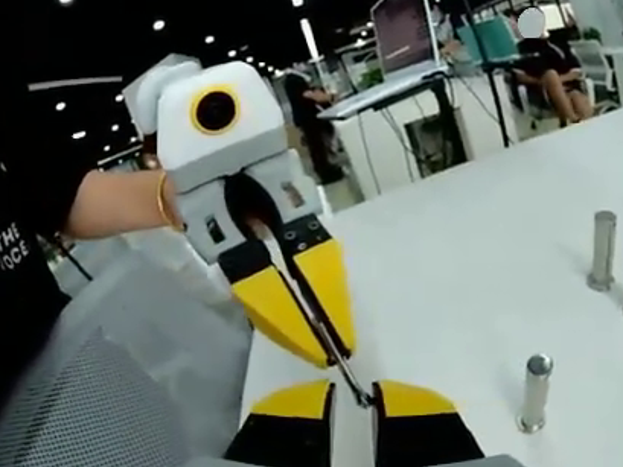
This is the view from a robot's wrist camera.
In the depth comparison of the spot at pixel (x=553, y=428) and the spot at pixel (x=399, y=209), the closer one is the spot at pixel (x=553, y=428).
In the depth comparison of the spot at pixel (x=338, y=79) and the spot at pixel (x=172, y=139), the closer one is the spot at pixel (x=172, y=139).
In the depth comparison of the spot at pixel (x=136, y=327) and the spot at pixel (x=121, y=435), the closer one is the spot at pixel (x=121, y=435).
